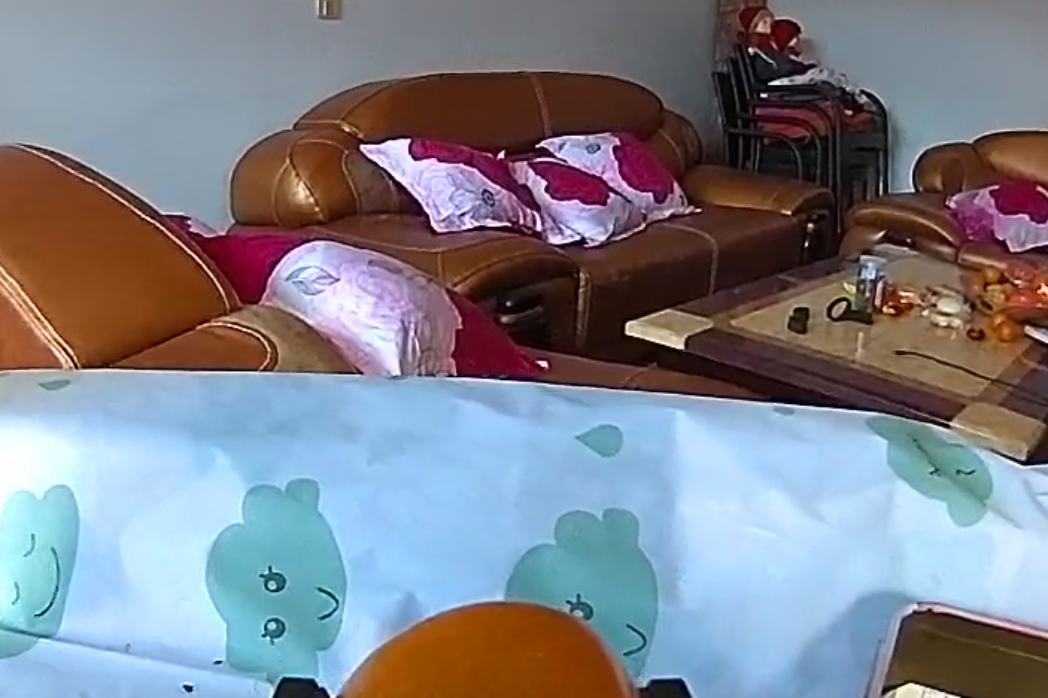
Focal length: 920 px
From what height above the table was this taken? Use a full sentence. The camera is 17.3 centimeters above the table.
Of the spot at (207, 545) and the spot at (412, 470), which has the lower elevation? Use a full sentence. The one that's lower is the spot at (207, 545).
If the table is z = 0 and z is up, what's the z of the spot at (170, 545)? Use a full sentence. Relative to the table, the height of the spot at (170, 545) is 2.8 centimeters.
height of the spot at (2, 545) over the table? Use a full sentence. Measured up from the table, the spot at (2, 545) is at 2.1 centimeters.
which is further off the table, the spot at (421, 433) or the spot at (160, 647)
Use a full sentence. Of the spot at (421, 433) and the spot at (160, 647), the spot at (421, 433) is higher.
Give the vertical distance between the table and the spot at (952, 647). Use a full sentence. The spot at (952, 647) is 3.5 centimeters above the table.
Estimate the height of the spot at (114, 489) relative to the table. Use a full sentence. Relative to the table, the height of the spot at (114, 489) is 4.1 centimeters.
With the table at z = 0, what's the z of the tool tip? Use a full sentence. The tool tip's height over the table is 8.4 centimeters.
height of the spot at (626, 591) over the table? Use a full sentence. Relative to the table, the height of the spot at (626, 591) is 2.8 centimeters.
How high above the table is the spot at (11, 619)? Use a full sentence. Relative to the table, the height of the spot at (11, 619) is 0.0 centimeters.
